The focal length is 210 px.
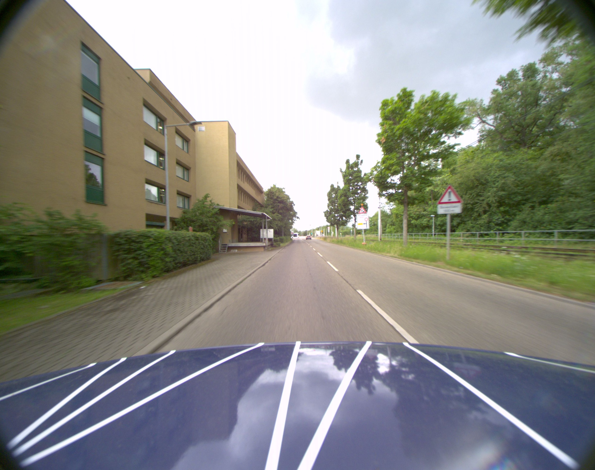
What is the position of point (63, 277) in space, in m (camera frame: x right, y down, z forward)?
(-8.35, 1.44, 7.42)

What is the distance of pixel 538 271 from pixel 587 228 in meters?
19.0

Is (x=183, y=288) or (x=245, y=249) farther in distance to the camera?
(x=245, y=249)

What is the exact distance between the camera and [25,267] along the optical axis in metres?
7.42

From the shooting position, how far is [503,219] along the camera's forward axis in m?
22.1

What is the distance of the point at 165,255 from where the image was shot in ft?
27.2

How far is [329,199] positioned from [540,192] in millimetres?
25928

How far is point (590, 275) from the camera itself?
5287 mm

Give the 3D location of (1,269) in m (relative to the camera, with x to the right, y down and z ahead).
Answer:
(-10.42, 1.12, 7.32)

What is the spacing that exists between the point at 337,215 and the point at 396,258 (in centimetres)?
2623

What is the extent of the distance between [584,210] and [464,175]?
9813 millimetres

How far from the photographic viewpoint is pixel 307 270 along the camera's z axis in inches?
384

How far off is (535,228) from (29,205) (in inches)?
1336

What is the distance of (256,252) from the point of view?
2087 cm

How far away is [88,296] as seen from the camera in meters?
6.49

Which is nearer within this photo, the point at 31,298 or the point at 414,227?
the point at 31,298

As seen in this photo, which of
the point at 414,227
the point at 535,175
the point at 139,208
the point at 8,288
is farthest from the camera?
the point at 414,227

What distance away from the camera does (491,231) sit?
75.2 ft

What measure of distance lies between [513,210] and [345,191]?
21150 mm

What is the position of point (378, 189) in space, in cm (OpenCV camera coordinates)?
(554, -332, 1454)

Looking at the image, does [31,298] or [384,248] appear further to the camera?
[384,248]

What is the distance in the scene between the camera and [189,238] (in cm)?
1057

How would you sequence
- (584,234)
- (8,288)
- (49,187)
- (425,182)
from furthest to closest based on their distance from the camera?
(584,234) > (425,182) > (49,187) > (8,288)
